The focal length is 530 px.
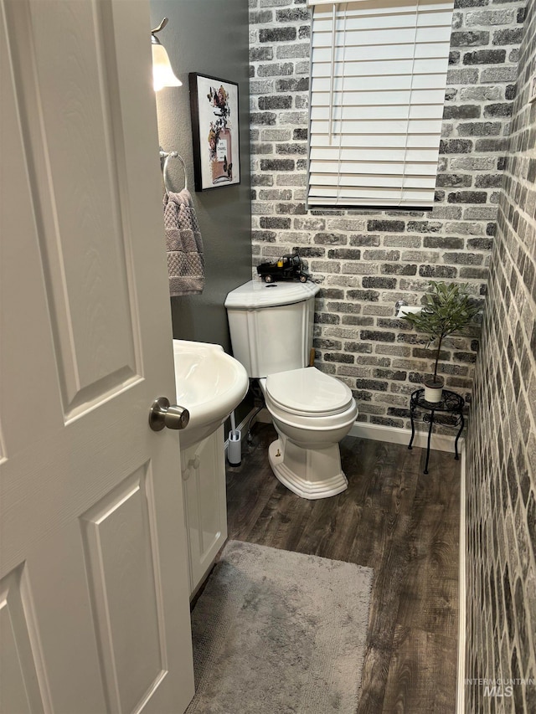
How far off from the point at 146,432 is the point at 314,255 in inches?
78.3

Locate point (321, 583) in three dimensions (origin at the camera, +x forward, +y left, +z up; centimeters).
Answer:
(201, -20, -86)

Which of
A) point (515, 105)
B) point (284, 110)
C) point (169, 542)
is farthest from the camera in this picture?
point (284, 110)

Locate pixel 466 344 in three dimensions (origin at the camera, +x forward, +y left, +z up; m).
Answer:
(2.75, -1.03, 0.07)

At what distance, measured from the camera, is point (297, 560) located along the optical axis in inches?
83.3

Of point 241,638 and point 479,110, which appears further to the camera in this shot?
point 479,110

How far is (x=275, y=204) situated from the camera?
2871 mm

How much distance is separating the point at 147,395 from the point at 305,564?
131 centimetres

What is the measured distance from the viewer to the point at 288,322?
2717mm

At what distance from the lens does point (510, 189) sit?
6.66 feet

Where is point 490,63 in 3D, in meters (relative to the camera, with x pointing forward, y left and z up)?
(2.33, -0.98, 1.30)

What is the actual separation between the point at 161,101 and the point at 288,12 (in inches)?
42.7

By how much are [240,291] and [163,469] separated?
165 cm

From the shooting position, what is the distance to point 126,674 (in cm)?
116

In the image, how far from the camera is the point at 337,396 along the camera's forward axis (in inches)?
98.6

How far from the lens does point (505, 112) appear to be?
237 centimetres

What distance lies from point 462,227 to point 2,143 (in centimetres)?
233

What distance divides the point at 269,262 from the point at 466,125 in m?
1.16

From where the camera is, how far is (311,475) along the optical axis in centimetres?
255

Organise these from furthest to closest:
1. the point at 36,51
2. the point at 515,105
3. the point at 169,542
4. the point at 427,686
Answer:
the point at 515,105 > the point at 427,686 > the point at 169,542 > the point at 36,51

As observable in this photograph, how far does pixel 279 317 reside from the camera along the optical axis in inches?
106

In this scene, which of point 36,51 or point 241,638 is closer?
point 36,51

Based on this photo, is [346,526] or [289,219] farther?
[289,219]
